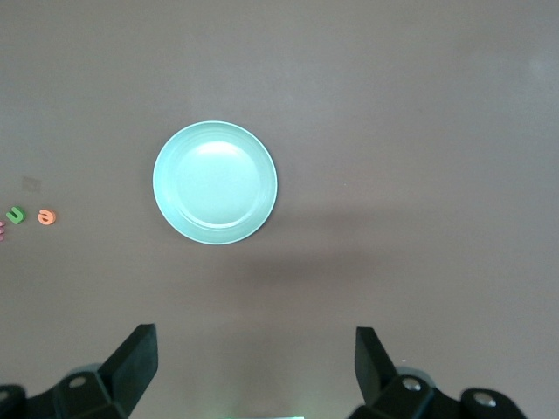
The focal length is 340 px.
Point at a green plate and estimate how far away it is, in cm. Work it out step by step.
Location: (216, 182)
Edge pixels: (170, 138), (259, 227)
Size in pixels = √((259 - 170)² + (227 - 138)²) = 126 px
True size ≈ 20.0 cm
Depth = focal length · true size / size in pixels = 340 · 20.0 / 126 = 54.0 cm
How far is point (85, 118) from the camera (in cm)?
54.6
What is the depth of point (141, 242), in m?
0.58
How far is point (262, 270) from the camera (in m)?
0.59
